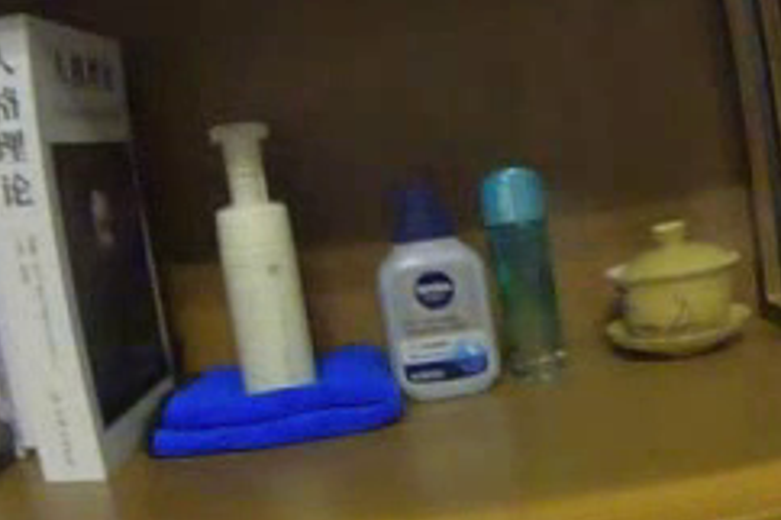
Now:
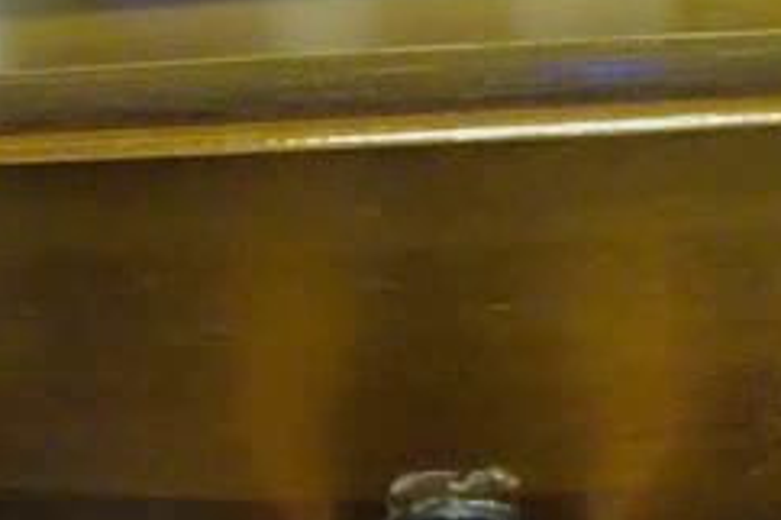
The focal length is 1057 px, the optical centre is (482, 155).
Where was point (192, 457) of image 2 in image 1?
out of view
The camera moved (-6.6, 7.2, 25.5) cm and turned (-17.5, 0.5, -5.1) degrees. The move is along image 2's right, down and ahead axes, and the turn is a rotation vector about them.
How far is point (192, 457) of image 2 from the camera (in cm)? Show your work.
In image 1: out of view, so can't triangulate
Depth by eye ≈ 13.9 cm
